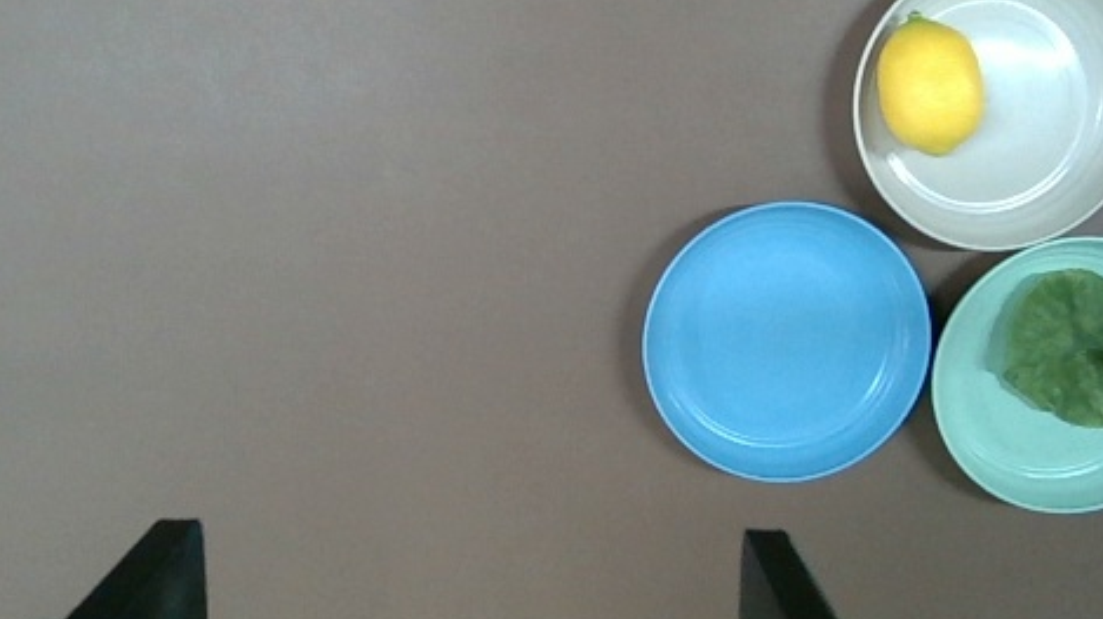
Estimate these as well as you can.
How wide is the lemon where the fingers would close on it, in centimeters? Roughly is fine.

6

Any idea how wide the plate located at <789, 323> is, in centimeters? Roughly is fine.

20

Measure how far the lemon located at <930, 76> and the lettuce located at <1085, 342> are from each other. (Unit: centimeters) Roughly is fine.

23

